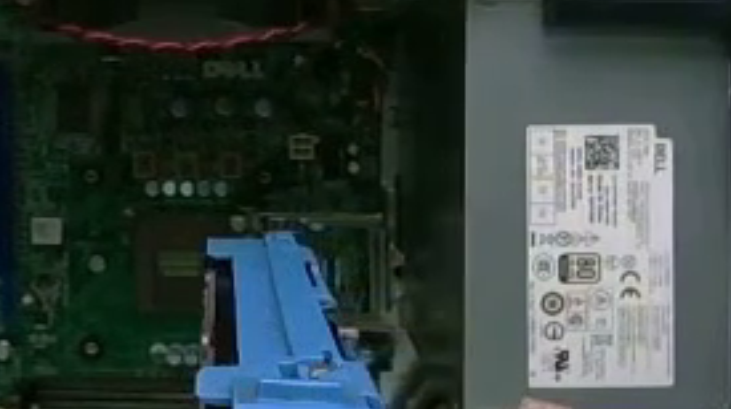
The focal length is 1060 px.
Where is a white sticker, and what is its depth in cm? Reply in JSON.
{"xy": [602, 181], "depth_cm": 30.8}
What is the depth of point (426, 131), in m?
0.38
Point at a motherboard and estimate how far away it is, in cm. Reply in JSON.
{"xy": [35, 176], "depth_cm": 45.7}
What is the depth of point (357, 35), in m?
0.45
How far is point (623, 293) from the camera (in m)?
0.31
